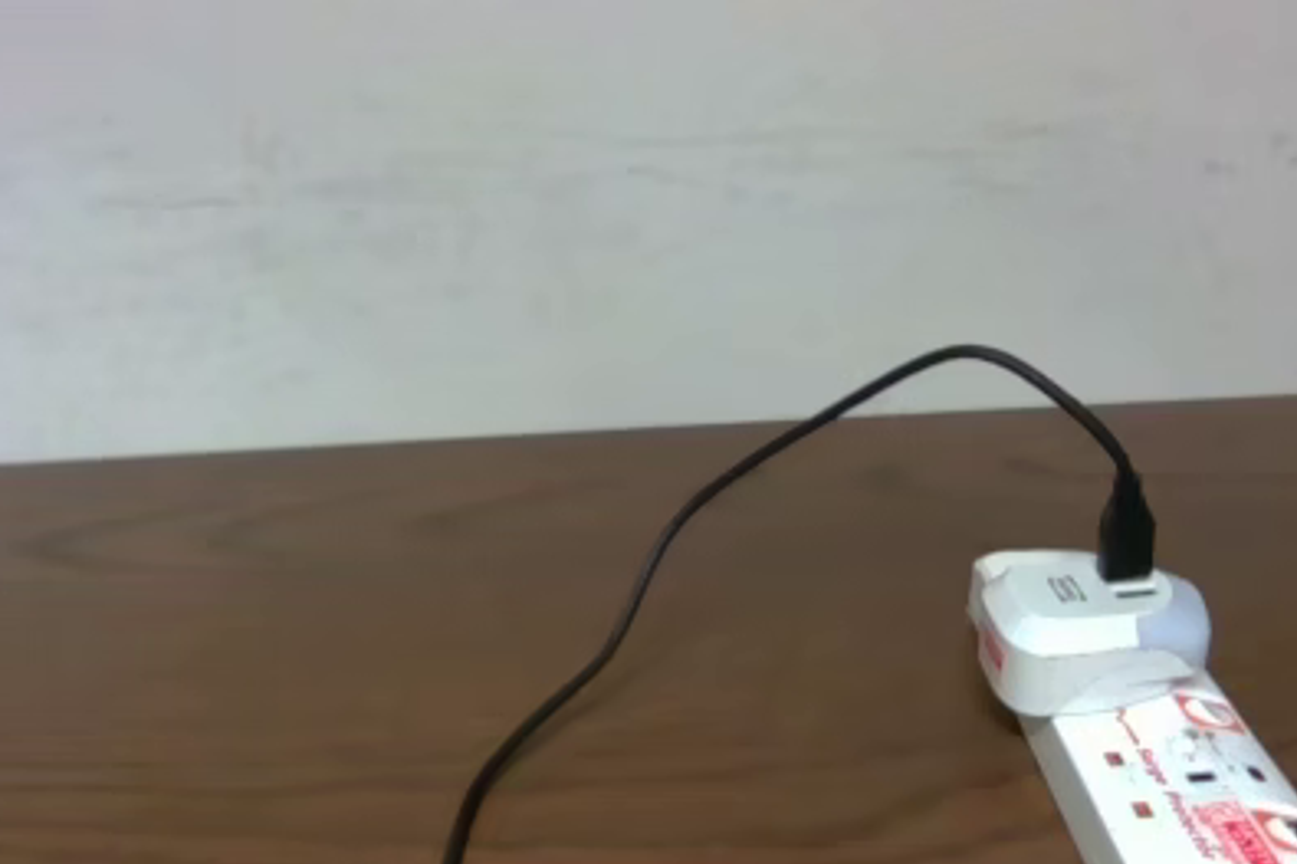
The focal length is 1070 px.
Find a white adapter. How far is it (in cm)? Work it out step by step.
Location: (1173, 793)
Edge pixels: (1072, 826), (1252, 737)
Size in the image = √((1252 − 1072)² + (826 − 737)²) = 201 px
Real size ≈ 6.4 cm
Depth = focal length × real size / size in the image = 1070 × 6.4 / 201 = 34.1 cm
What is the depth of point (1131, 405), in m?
0.619
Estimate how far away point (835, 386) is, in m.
0.620
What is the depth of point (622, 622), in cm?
44.6
